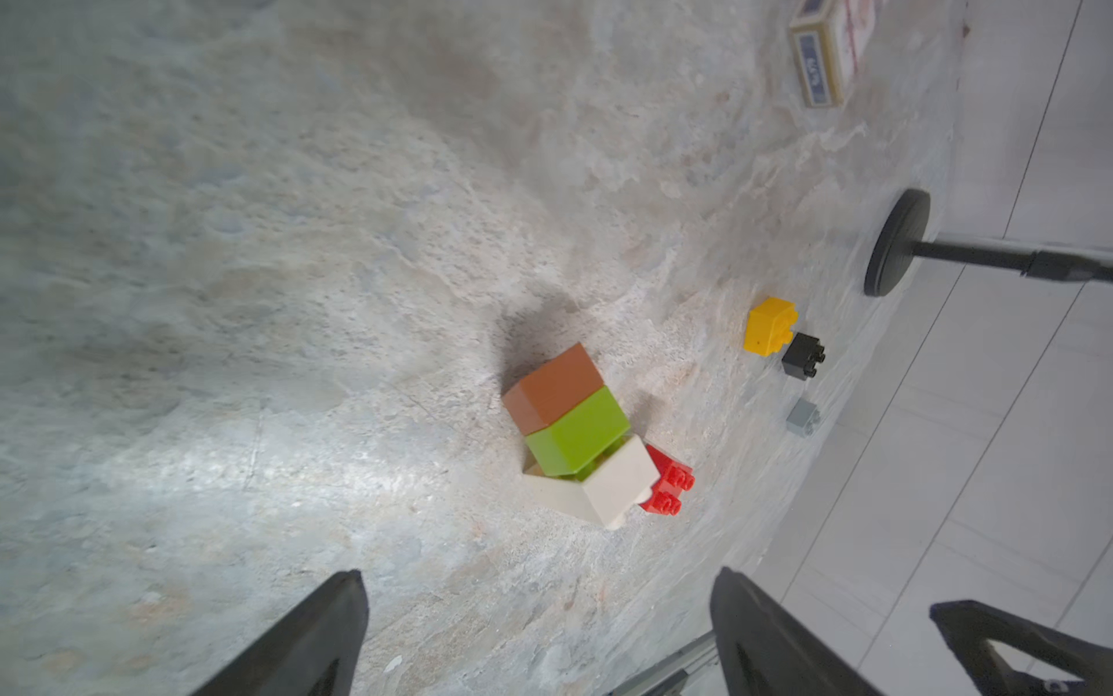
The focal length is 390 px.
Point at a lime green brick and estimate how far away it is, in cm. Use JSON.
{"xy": [574, 441], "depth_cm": 14.3}
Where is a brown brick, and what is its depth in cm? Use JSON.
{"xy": [566, 380], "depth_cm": 14.7}
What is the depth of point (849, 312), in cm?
45.7
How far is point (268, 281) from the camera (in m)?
0.102
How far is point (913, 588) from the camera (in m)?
0.607
